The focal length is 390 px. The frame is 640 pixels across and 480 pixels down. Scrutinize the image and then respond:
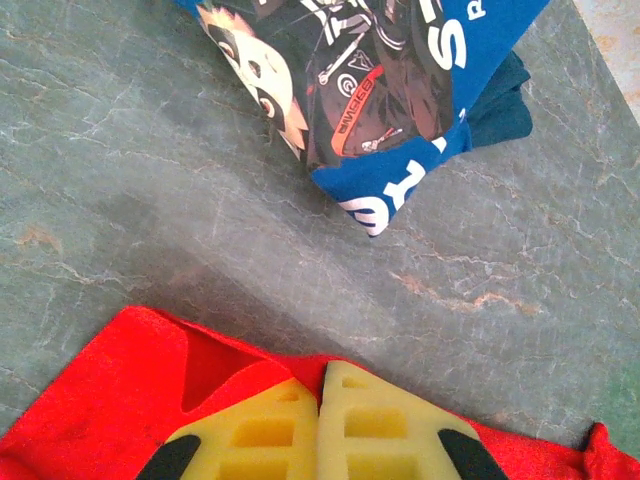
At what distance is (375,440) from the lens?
0.196 ft

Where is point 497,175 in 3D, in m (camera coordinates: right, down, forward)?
(0.155, -0.056, 0.332)

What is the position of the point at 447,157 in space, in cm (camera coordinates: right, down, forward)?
(8.7, -5.5, 25.8)

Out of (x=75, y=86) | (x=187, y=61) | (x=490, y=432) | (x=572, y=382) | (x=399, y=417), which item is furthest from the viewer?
(x=572, y=382)

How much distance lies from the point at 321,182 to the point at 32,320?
0.165 metres

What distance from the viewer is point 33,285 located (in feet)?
0.647

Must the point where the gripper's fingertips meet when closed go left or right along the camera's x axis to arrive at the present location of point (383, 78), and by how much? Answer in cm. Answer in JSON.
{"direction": "right", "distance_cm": 3.4}

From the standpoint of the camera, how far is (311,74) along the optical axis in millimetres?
188

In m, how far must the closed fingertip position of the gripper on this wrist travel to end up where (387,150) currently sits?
0.149

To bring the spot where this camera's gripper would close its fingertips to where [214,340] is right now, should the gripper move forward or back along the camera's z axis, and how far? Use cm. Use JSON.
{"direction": "forward", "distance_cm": 13.0}

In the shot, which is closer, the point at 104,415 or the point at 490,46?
the point at 104,415

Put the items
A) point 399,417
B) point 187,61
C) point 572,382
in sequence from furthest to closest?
point 572,382 → point 187,61 → point 399,417

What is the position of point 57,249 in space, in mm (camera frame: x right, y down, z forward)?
(-133, 4, 201)

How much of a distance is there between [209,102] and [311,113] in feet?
0.235

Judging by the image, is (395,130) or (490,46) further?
(490,46)

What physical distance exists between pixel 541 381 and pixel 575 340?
0.060 meters

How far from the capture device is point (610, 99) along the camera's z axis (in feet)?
1.294

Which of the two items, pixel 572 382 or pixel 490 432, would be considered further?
pixel 572 382

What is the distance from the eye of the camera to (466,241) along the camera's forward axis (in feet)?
1.054

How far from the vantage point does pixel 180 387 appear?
221 mm

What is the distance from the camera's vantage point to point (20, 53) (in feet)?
0.624

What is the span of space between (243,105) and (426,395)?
0.256 metres

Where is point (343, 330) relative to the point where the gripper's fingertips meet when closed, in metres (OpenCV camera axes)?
(0.019, 0.028, 0.183)

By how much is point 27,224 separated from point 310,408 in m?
0.193

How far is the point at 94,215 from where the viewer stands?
207 mm

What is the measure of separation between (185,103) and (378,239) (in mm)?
155

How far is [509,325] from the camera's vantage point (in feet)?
1.147
